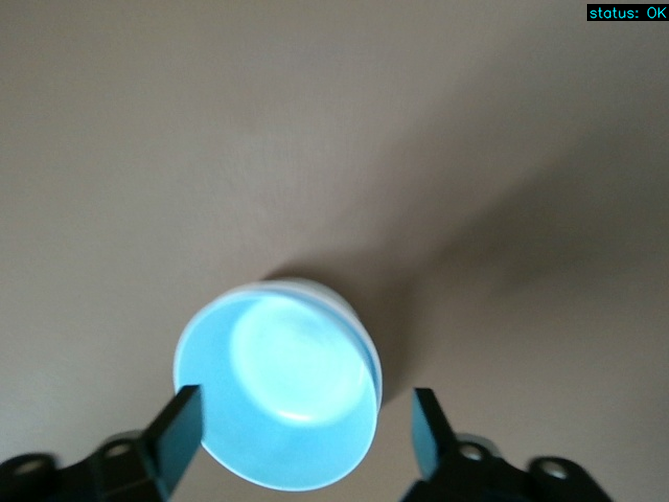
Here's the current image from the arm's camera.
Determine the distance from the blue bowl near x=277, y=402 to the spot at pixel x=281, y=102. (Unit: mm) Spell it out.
one hundred ninety-eight millimetres
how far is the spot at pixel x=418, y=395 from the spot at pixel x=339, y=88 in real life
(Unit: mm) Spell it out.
one hundred eighty-three millimetres
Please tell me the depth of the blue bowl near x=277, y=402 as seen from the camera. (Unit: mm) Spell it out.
two hundred seventy-six millimetres
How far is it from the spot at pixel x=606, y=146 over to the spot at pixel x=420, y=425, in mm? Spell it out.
two hundred millimetres
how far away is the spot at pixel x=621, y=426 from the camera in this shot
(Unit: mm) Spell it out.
two hundred sixty-four millimetres
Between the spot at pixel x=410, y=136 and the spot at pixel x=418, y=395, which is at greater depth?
the spot at pixel x=410, y=136
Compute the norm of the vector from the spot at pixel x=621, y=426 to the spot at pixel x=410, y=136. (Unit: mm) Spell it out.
two hundred thirty-four millimetres
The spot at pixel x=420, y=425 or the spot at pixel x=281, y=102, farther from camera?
the spot at pixel x=281, y=102
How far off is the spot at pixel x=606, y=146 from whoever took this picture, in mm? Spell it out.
two hundred thirty-one millimetres
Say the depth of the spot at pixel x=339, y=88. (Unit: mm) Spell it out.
two hundred forty-four millimetres
